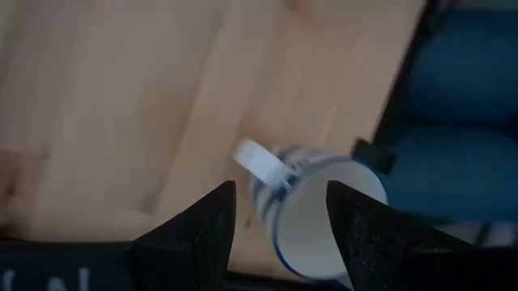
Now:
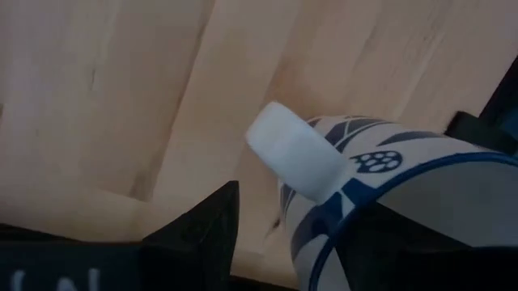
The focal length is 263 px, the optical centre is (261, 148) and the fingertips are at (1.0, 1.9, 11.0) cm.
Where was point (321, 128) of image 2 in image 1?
[274, 152]
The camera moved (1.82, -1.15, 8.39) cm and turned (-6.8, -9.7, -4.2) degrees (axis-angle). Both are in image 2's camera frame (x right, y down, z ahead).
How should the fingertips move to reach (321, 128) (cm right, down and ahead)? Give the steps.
Match in image 1: (274, 152)
Lens distortion: small
With the camera's turn undone = (274, 152) rotated by (6.8, 9.7, 4.2) degrees = (320, 123)
Disparity in y = 123 - 128 = -5 px, too small to triangulate
Depth ≈ 13.9 cm
Right of the camera = (x - centre x) × depth / focal length = (321 - 261) × 13.9 / 263 = 3.2 cm
Down from the camera = (y - centre y) × depth / focal length = (128 - 148) × 13.9 / 263 = -1.1 cm
Offset = (right, down, depth) - fingertips = (3.2, -1.1, 13.9) - (1.0, 1.9, 11.0) = (2.2, -3.0, 2.9) cm
Would closing now pinch that exact spot? no
